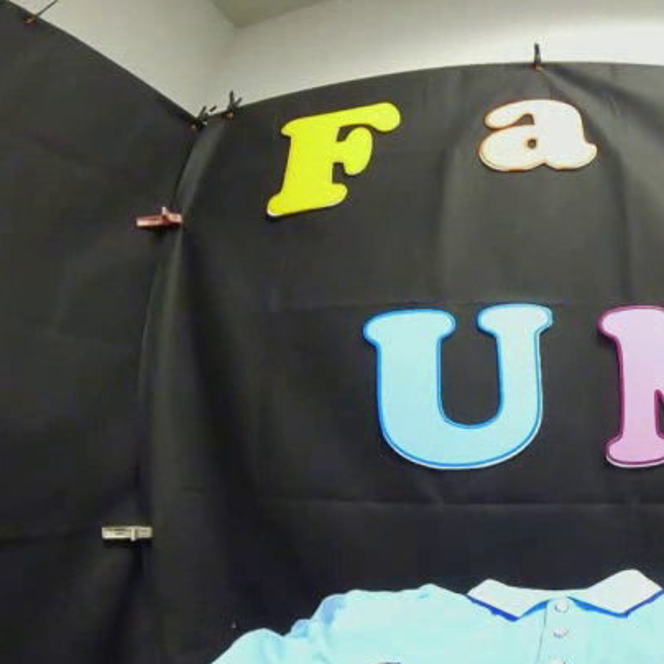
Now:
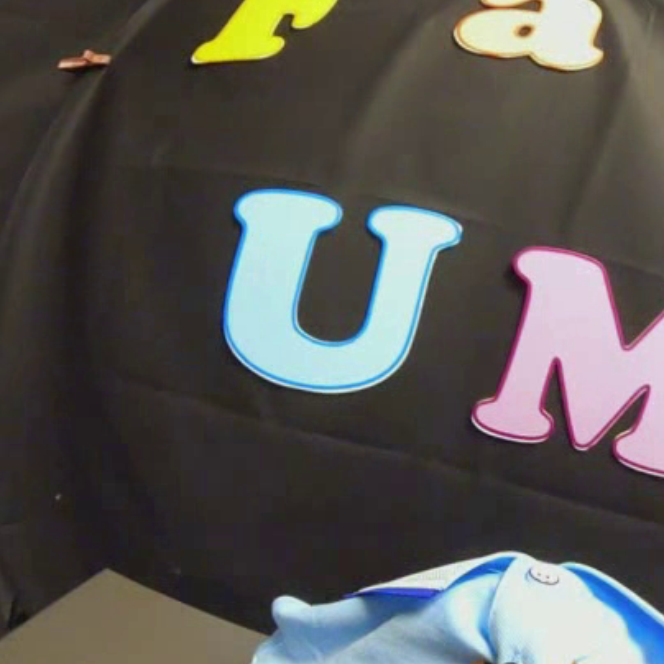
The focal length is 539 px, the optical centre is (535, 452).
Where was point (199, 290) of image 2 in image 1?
[351, 407]
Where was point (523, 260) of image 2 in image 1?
[605, 323]
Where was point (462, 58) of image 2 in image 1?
[496, 177]
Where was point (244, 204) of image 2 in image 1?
[371, 329]
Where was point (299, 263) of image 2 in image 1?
[433, 367]
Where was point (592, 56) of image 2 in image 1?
[589, 151]
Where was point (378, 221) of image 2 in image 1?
[485, 320]
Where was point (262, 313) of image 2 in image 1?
[412, 414]
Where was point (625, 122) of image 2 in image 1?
[635, 196]
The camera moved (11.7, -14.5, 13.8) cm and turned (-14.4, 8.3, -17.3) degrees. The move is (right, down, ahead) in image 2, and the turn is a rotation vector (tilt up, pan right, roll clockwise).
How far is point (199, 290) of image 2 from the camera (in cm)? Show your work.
In image 1: (351, 407)
Lens distortion: too large to triangulate
Depth ≈ 62.2 cm
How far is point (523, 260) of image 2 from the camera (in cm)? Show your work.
In image 1: (605, 323)
Lens distortion: too large to triangulate
Depth ≈ 67.5 cm
